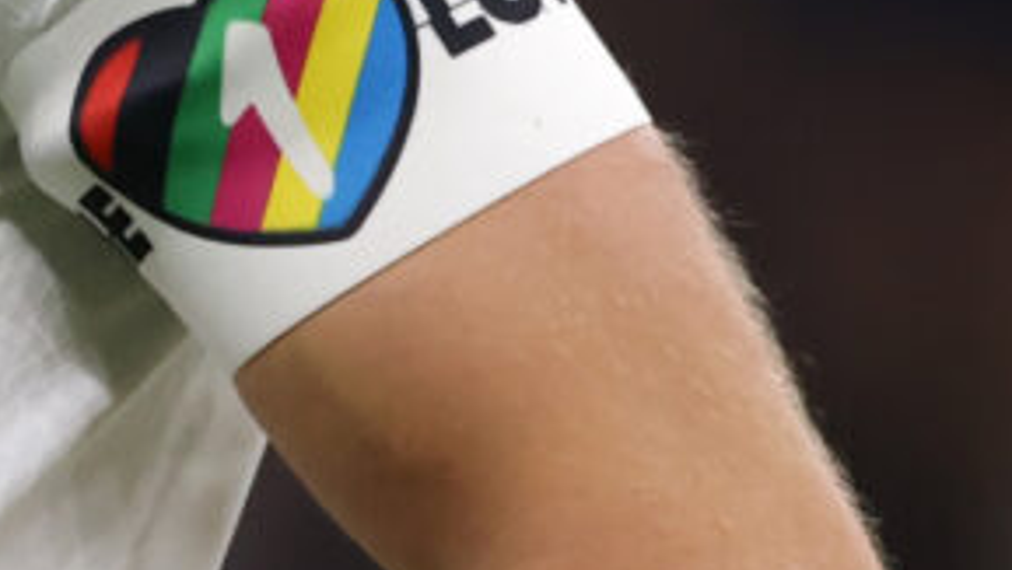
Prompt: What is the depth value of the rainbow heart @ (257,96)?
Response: 102 cm

